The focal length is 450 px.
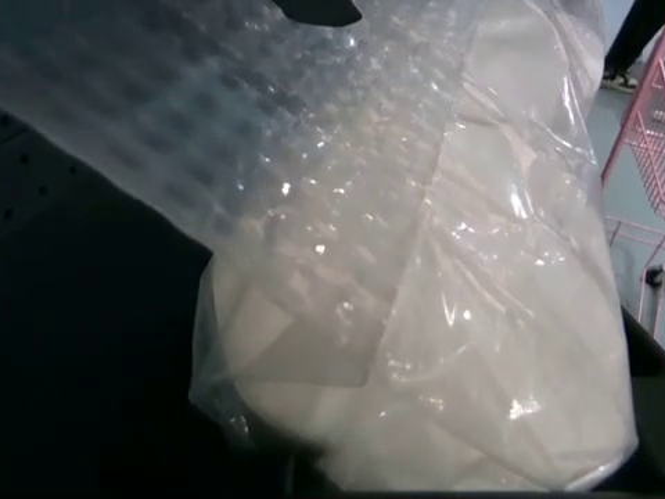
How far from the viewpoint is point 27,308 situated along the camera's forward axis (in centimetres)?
25.8

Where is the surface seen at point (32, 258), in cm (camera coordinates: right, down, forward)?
(-17.4, 0.5, 27.9)

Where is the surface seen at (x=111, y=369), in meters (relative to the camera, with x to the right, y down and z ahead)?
(-0.112, 0.061, 0.240)

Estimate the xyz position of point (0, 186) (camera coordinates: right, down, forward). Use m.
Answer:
(-0.190, -0.036, 0.276)

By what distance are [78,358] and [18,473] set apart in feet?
0.181

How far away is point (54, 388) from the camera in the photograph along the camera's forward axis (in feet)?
0.759

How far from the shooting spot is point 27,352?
0.793ft

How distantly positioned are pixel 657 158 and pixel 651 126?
107mm

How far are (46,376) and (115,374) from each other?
0.032 metres

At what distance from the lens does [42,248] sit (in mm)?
284

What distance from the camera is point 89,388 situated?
23.2 cm

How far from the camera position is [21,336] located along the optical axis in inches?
9.73

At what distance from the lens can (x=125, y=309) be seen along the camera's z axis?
262 millimetres

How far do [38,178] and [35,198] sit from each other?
13mm

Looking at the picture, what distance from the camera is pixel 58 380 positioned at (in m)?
0.234

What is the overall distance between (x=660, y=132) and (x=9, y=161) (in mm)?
1044

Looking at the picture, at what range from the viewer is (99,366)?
0.788 feet
